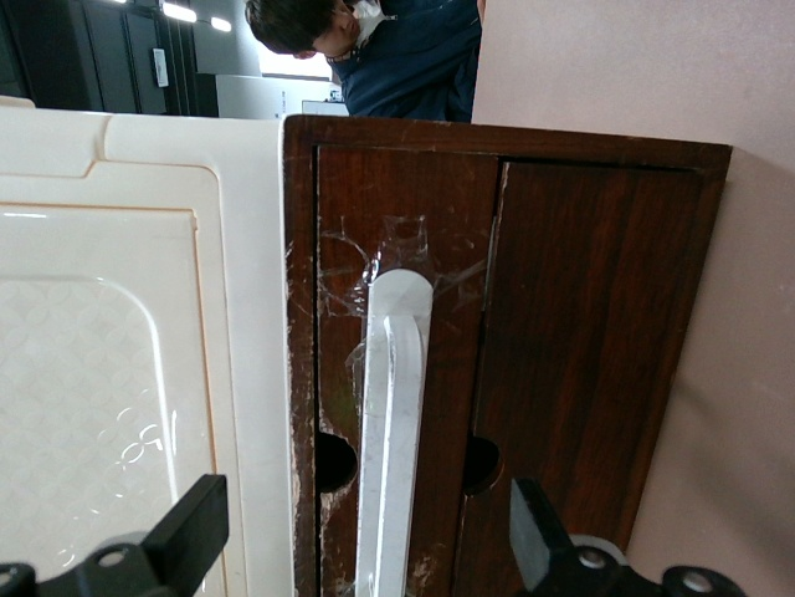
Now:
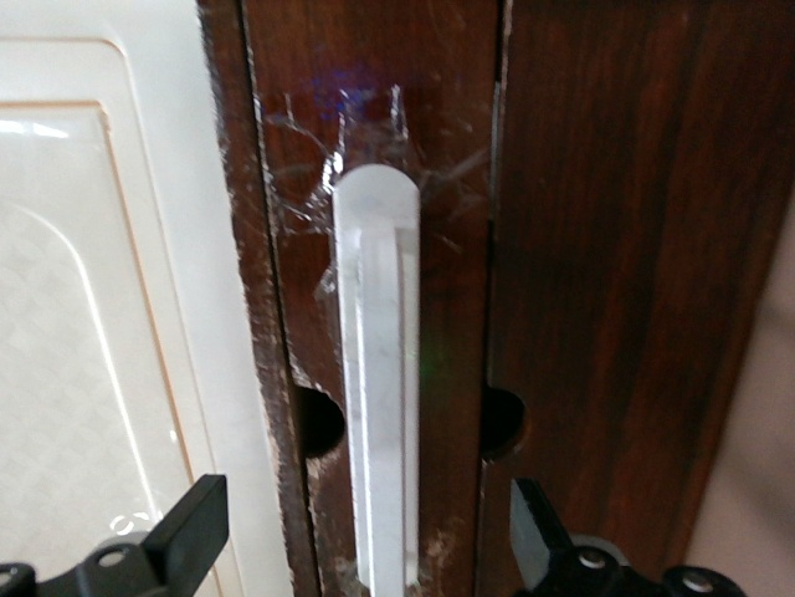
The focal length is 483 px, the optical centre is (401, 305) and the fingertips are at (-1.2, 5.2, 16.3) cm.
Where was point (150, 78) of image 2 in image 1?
[236, 196]
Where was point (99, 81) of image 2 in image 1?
[195, 195]
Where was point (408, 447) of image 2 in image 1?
[412, 484]
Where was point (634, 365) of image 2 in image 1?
[583, 421]
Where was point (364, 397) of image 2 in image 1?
[387, 445]
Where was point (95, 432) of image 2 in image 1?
[139, 468]
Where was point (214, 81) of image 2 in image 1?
[289, 204]
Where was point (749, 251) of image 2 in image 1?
[666, 341]
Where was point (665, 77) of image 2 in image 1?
[610, 221]
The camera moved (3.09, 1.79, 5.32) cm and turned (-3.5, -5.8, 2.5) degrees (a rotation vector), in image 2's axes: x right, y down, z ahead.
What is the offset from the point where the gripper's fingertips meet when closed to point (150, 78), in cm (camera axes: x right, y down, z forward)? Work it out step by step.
Match in image 1: (236, 196)
Lens distortion: small
Without the rotation = (236, 196) rotated by (3.5, 5.8, -2.5) degrees = (282, 174)
Shift in x = 282 - 150 = 132 px
Pixels from centre = 282 - 401 = -119 px
Depth = (focal length × move right - pixels from centre × move ahead) / shift = (483 × 3.09 - (-119) × 5.32) / 132 = (1492.47 - (-633.08)) / 132 = 2125.55 / 132 = 16.1 cm
Right of the camera = (x - centre x) × depth / focal length = (150 - 401) × 16.1 / 483 = -8.4 cm
Down from the camera = (y - centre y) × depth / focal length = (78 - 305) × 16.1 / 483 = -7.6 cm
Offset = (right, down, depth) - fingertips = (-8.4, -7.6, 16.1) - (-1.2, 5.2, 16.3) = (-7.2, -12.8, -0.2) cm
Would the fingertips close on that exact spot? no
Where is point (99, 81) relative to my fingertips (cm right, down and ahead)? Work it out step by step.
Match in image 1: (195, 195)
Lens distortion: small
Without the rotation = (195, 195) rotated by (3.5, 5.8, -2.5) degrees = (243, 176)
Shift in x = 243 - 99 = 144 px
Pixels from centre = 243 - 401 = -158 px
Depth = (focal length × move right - pixels from centre × move ahead) / shift = (483 × 3.09 - (-158) × 5.32) / 144 = (1492.47 - (-840.56)) / 144 = 2333.03 / 144 = 16.2 cm
Right of the camera = (x - centre x) × depth / focal length = (99 - 401) × 16.2 / 483 = -10.1 cm
Down from the camera = (y - centre y) × depth / focal length = (81 - 305) × 16.2 / 483 = -7.5 cm
Offset = (right, down, depth) - fingertips = (-10.1, -7.5, 16.2) - (-1.2, 5.2, 16.3) = (-8.9, -12.7, -0.1) cm
Would the fingertips close on that exact spot? no
